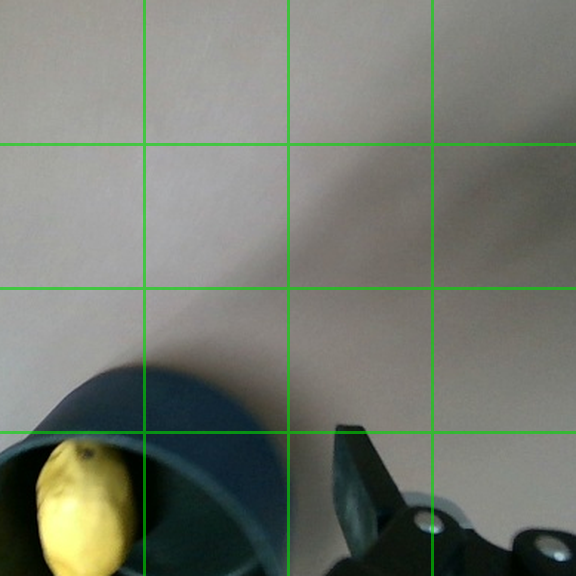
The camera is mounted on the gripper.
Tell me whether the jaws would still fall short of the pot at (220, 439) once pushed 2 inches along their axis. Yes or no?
yes

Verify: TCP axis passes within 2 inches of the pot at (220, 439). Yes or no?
no

